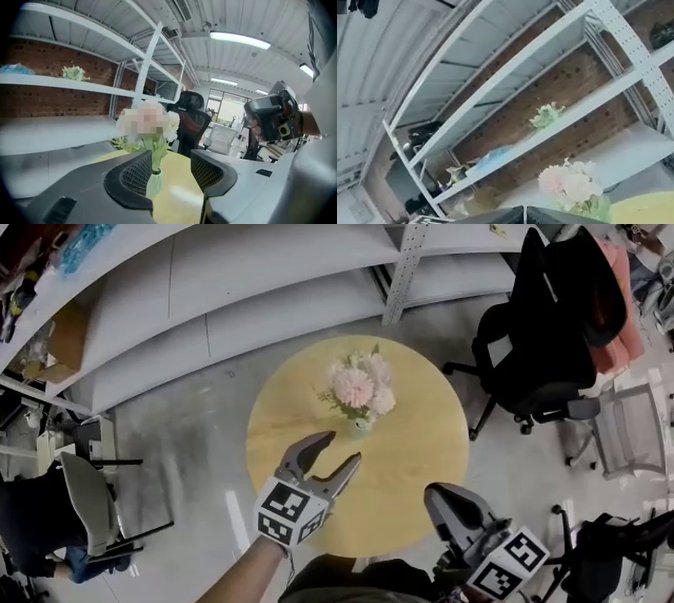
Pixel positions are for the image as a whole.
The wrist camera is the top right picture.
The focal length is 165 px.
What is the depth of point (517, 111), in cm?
160.5
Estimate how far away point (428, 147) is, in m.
1.221
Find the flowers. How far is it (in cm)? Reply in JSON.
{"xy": [572, 182], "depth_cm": 24.0}
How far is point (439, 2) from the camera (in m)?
1.356
